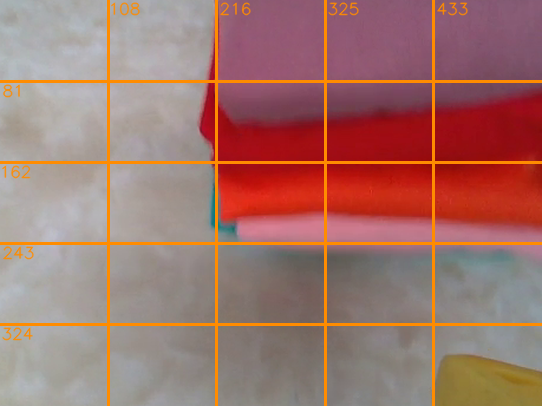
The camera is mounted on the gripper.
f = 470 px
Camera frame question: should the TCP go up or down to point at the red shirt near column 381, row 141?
Up.

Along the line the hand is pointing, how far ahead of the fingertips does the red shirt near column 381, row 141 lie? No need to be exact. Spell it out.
Twelve centimetres.

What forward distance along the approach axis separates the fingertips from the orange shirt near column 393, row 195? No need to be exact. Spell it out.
Twelve centimetres.

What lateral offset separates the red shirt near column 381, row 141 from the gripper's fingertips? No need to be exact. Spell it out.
Eight centimetres right.

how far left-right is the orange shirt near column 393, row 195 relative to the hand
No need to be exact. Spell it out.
Eight centimetres right.

